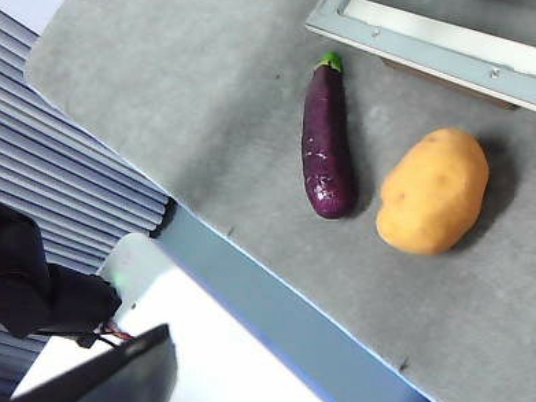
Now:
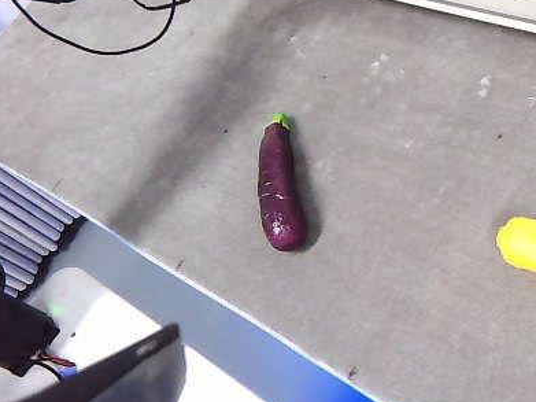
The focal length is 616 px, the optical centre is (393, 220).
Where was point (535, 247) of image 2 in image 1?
out of view
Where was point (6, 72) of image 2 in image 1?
[79, 26]
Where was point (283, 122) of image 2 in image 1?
[332, 64]
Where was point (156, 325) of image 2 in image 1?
[208, 299]
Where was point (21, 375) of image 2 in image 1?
[87, 347]
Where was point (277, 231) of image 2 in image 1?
[320, 196]
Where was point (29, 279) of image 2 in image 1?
[158, 220]
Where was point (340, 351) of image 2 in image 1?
[392, 339]
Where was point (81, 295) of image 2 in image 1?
[143, 263]
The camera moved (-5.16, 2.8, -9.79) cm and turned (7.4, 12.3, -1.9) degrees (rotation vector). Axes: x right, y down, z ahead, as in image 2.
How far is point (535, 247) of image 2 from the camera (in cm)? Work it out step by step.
Same point in image 1: out of view, so can't triangulate
Depth by eye ≈ 46.0 cm
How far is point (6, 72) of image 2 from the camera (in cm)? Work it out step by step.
Same point in image 1: (79, 26)
Lens distortion: small
With the camera's turn undone = (79, 26) rotated by (-7.4, -12.3, 1.9) degrees = (-89, 76)
Disparity in x = -89 - 6 = -95 px
Pixels from centre = -89 - 393 = -482 px
Depth = (focal length · move right - pixels from centre · move ahead) / disparity = (616 · (-5.16) - (-482) · (-9.79)) / (-95) = (-3178.56 - 4718.78) / (-95) = -7897.34 / (-95) = 83.1 cm
